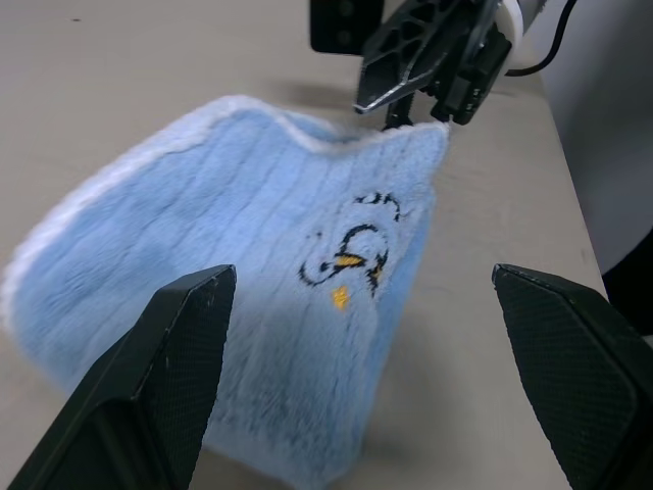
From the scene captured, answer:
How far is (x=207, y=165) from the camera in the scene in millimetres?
168

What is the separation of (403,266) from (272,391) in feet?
0.240

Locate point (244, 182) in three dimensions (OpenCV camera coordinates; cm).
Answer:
(-3.6, -2.8, 17.9)

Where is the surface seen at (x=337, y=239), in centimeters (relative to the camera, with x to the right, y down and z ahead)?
(0.4, -0.3, 15.8)

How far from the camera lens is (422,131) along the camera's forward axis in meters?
0.180

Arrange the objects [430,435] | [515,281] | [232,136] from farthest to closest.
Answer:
[232,136]
[430,435]
[515,281]

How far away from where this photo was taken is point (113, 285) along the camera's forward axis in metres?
0.127

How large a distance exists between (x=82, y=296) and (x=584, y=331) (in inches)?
5.11

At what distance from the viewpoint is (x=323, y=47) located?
22.1cm

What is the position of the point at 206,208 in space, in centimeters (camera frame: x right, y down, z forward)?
(-4.9, -1.5, 16.4)

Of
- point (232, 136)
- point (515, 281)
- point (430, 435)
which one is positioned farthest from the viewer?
point (232, 136)

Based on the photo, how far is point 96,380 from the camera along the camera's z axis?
0.197 feet

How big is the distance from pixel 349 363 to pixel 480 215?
12.4 cm

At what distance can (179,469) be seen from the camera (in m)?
0.068

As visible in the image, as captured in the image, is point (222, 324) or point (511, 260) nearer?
point (222, 324)

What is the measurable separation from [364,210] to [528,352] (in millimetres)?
93

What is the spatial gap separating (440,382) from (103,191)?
13.3 centimetres

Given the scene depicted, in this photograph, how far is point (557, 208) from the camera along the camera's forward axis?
219mm

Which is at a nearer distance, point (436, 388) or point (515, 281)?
point (515, 281)

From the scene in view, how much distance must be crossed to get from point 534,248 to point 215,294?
16.6cm

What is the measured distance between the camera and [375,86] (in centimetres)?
15.7

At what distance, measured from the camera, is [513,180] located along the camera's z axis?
0.770 ft
